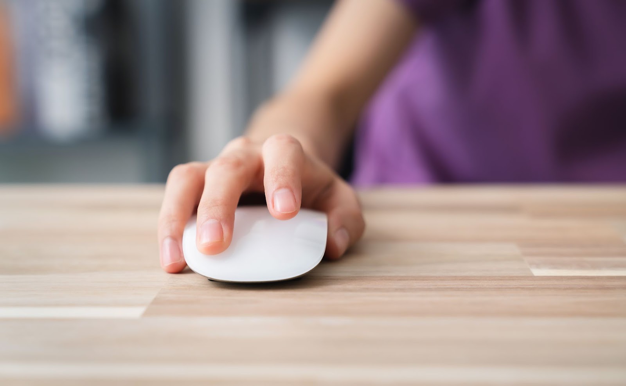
Q: Depth reading at the white computer mouse at <261, 246> in cm?
A: 30.6cm.
Q: Is the spot at pixel <283, 266> more remote from the camera than the spot at pixel <315, 198>?
A: No.
Q: what is distance of the spot at pixel <177, 259> to the camera
(Unit: cm)
A: 31.8cm.
Q: Estimate the distance that separates the white computer mouse at <261, 246> and the spot at pixel <177, 259>. (Unit: cm)
A: 3.8cm.
